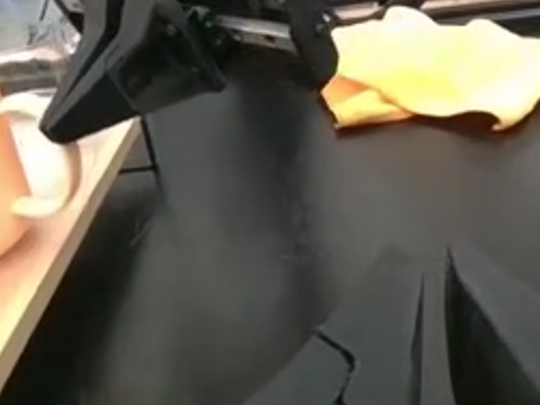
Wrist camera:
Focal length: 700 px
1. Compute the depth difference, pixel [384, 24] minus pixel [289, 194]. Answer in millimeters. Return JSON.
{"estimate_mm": 121}
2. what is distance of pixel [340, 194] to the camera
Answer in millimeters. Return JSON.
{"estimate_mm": 446}
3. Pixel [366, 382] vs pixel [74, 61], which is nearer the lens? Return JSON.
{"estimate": "pixel [366, 382]"}
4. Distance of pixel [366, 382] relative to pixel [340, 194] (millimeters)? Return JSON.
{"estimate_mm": 384}
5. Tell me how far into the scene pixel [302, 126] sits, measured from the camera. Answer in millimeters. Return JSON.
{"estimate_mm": 546}
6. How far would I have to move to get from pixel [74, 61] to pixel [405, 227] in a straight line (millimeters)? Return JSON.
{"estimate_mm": 199}
